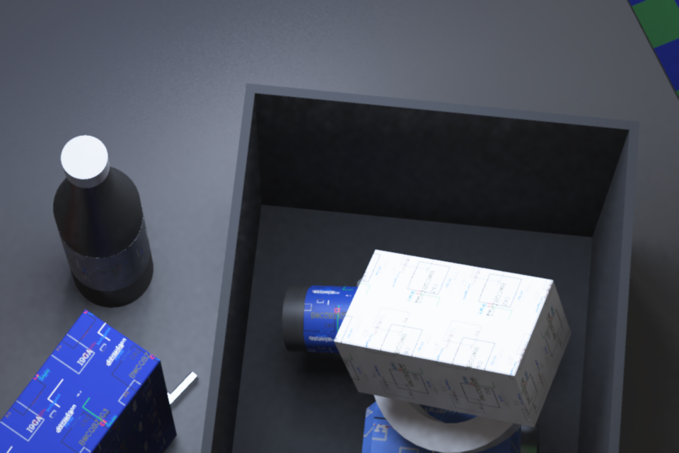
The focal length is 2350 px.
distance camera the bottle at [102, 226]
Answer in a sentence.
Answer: I'd say 158 cm.
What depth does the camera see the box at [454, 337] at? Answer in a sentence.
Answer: The depth is 149 cm.
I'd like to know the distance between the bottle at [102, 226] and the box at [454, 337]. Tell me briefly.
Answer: About 26 cm, straight-line.
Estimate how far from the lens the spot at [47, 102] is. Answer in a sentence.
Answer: It's 178 cm away.
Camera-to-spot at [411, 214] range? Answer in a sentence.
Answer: I'd say 174 cm.
